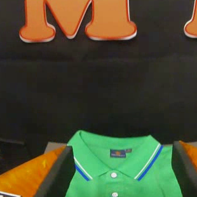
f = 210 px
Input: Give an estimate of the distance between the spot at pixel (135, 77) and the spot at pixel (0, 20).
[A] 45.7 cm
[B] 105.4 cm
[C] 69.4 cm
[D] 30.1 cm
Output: A
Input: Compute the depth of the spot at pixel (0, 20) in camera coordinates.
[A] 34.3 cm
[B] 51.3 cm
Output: B
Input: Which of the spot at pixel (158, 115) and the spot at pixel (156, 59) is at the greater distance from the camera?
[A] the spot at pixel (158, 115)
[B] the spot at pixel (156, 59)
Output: A
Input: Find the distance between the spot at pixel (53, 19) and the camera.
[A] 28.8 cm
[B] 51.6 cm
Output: B
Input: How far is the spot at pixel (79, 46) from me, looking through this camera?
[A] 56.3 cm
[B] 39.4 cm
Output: A
